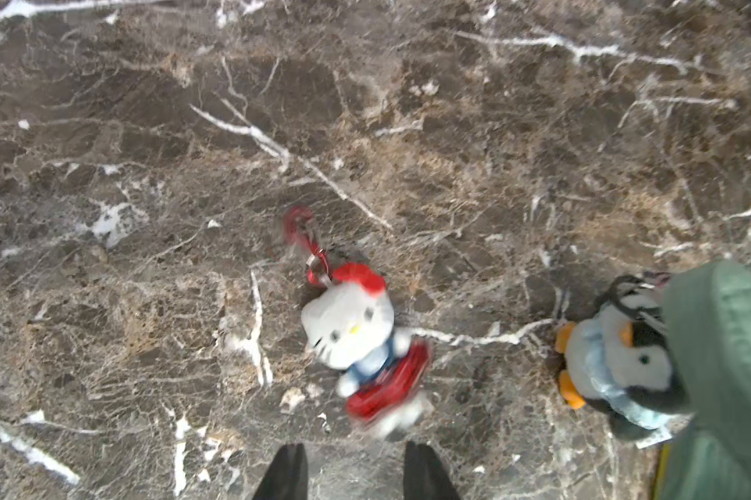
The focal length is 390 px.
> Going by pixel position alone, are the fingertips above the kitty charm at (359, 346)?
no
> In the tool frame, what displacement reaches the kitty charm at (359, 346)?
right 2 millimetres, down 75 millimetres, forward 124 millimetres
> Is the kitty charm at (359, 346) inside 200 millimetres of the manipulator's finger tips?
yes
